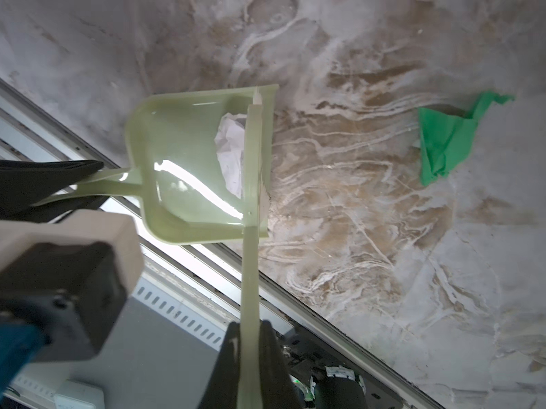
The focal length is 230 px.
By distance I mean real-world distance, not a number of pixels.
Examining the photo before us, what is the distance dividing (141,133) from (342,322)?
288 millimetres

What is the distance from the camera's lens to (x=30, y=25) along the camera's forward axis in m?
0.16

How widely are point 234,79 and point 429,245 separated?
23.2cm

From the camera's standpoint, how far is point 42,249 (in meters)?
0.07

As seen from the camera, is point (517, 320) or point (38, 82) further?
point (517, 320)

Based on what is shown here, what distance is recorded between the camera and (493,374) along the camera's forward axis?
12.50 inches

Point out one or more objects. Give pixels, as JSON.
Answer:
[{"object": "brush", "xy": [255, 159]}]

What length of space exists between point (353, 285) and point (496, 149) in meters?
0.17

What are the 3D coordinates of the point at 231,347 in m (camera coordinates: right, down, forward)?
(-0.014, 0.045, 0.076)

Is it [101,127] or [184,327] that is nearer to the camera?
[101,127]

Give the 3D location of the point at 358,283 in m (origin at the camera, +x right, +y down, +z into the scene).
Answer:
(0.092, 0.080, 0.264)

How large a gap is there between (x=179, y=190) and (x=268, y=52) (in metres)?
0.13

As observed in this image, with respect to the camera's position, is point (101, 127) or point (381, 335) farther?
point (381, 335)

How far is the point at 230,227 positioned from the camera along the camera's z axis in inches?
8.95

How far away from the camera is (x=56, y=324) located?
0.07m

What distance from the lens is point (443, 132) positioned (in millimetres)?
184

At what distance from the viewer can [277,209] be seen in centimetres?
22.8

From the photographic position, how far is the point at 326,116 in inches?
7.57
